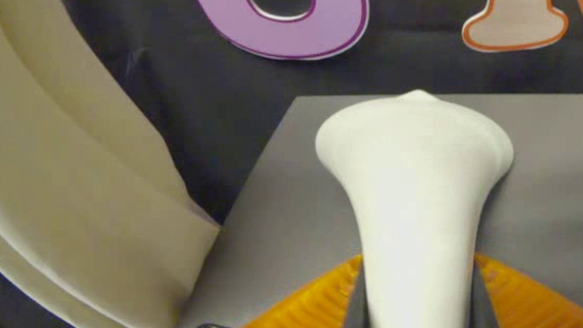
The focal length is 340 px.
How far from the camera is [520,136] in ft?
0.54

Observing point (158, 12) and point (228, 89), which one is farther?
point (228, 89)

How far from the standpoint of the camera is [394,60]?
38.6 cm

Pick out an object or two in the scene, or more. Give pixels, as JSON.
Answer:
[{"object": "white plastic garment steamer", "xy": [416, 226]}, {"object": "cream-coloured folded sheet", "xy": [53, 183]}]

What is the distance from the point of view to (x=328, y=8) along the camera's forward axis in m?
0.36

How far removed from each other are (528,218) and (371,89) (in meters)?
0.34

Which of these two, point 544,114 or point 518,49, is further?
point 518,49

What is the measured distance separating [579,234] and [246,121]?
0.55m

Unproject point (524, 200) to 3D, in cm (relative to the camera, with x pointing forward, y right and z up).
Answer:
(13.7, 11.1, -2.4)

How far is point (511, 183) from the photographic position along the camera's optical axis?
14.7cm

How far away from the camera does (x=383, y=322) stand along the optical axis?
0.343ft

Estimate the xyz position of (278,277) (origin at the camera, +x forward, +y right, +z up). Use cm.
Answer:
(17.2, -1.2, -6.8)

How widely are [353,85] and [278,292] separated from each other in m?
0.36

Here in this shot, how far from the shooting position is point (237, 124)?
62.4 cm

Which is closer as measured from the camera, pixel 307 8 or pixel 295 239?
pixel 295 239

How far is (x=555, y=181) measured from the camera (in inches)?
5.29

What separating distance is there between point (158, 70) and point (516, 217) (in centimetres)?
61.7

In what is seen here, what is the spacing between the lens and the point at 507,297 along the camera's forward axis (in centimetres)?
8.9
